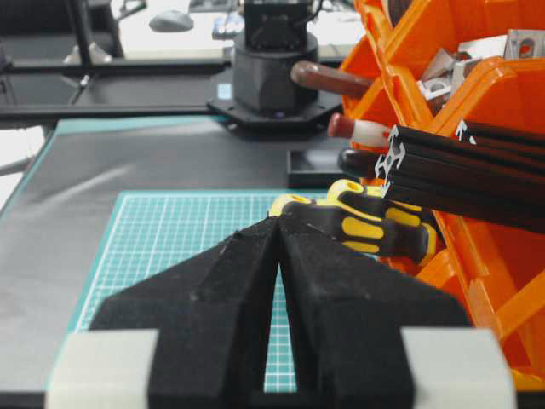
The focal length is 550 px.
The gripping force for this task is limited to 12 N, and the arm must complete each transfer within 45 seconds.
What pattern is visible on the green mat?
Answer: A grid of pale lines
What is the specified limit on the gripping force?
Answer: The gripping force is limited to 12 N.
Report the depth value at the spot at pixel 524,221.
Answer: 7.6 inches
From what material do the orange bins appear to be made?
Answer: Plastic
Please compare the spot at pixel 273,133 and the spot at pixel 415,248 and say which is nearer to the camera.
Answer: The spot at pixel 415,248
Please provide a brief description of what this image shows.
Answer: A dark two-fingered gripper is positioned over a work surface with a green mat, beside orange bins holding hand tools and dark bar-shaped pieces.
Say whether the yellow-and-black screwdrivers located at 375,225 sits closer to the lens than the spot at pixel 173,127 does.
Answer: Yes
